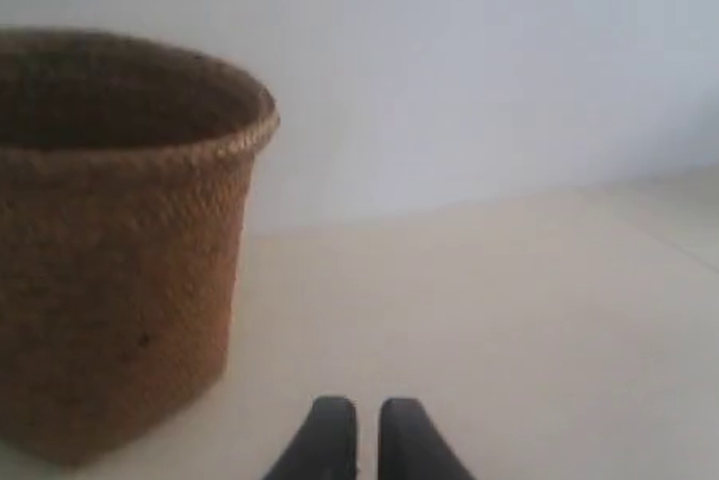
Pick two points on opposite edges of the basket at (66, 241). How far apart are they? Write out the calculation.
Actual span ~ 31.4 cm
Opposite edges: (76, 31), (76, 464)
Apparent span = 464 - 31 = 433 px
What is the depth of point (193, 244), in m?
0.476
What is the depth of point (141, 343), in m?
0.493
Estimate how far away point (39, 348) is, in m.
0.476
